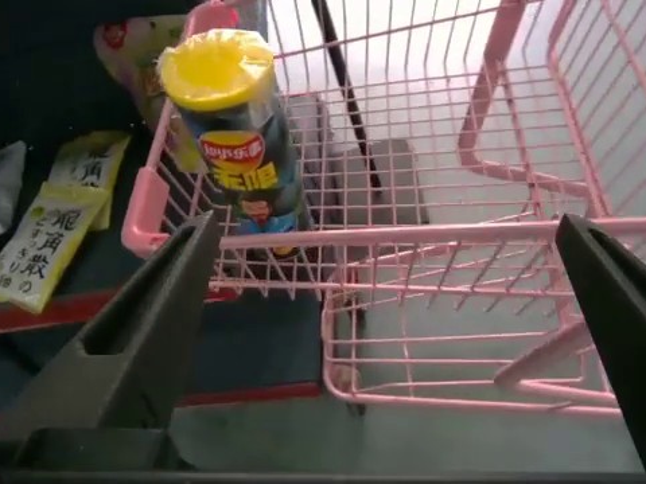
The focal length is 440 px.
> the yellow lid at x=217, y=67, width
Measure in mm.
Close to 67 millimeters.
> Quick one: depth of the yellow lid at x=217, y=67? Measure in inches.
That's 10.3 inches.
